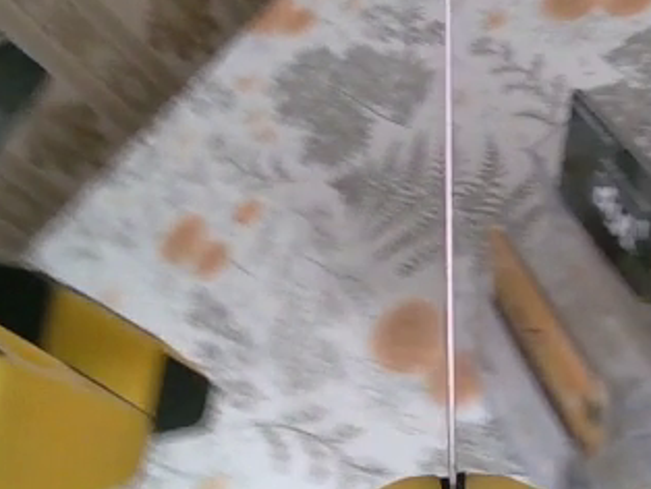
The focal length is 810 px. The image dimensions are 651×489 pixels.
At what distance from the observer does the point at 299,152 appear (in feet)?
1.823

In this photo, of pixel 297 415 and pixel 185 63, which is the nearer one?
pixel 297 415

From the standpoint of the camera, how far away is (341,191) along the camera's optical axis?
0.508 meters

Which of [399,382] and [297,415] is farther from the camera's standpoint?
[297,415]

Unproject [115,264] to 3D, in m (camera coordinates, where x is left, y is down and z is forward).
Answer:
(0.148, 0.013, 0.606)

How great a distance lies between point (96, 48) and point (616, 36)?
1.453 feet

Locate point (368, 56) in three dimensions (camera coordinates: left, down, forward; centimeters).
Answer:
(-3.1, -13.3, 57.2)

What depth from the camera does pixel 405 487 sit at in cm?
8.8

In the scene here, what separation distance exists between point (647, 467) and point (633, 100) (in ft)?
0.651

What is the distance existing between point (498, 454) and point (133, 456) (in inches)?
8.51

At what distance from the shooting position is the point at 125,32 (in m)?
0.709

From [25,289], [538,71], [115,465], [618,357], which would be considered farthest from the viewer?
[538,71]

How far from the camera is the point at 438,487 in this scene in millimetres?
88

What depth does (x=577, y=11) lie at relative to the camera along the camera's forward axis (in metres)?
0.474

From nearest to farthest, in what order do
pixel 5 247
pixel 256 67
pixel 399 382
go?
pixel 399 382 < pixel 256 67 < pixel 5 247

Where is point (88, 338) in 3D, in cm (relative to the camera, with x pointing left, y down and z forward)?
(7.3, 2.9, 26.9)

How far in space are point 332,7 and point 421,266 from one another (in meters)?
0.284

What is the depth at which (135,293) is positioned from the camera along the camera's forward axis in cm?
57.1

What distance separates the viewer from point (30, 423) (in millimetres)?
160

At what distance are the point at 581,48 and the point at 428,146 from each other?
108 millimetres

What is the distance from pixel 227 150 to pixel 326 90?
0.088 metres

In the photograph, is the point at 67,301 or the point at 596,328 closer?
the point at 67,301

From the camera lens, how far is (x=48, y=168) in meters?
0.728
